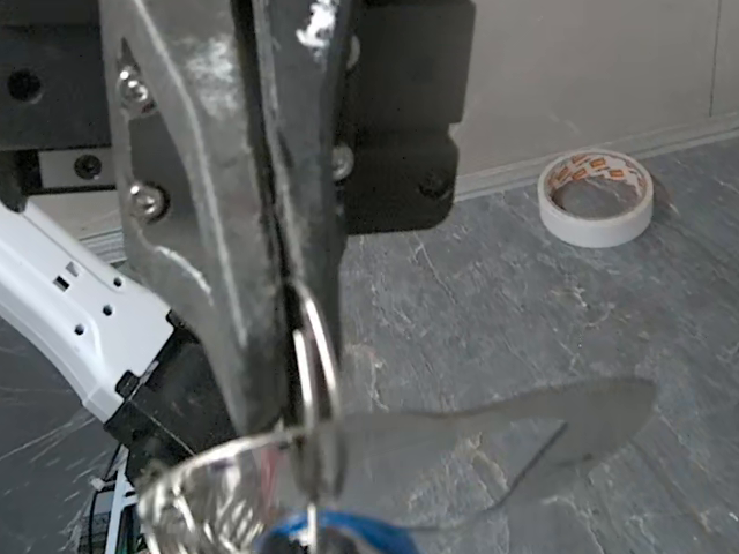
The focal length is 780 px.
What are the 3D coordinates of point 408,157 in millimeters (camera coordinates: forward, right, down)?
(168, 8, -25)

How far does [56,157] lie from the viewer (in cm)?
15.9

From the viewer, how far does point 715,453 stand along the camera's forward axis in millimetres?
527

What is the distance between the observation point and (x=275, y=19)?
11.0 cm

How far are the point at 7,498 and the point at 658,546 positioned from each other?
445 millimetres

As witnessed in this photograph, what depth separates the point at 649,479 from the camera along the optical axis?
1.722ft

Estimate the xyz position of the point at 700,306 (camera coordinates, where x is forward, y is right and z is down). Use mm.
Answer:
(599, 238, 15)

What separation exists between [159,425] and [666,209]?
0.443 m

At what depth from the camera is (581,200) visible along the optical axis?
0.681 meters

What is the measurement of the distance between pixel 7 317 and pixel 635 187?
49.3 centimetres

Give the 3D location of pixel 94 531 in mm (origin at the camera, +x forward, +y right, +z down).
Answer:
(561, -192, 159)

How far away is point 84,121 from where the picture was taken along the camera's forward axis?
15.1cm

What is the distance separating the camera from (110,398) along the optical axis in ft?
1.453

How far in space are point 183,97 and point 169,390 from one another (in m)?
0.374

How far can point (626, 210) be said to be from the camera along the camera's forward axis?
0.664 metres

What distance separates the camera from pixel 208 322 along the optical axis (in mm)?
118
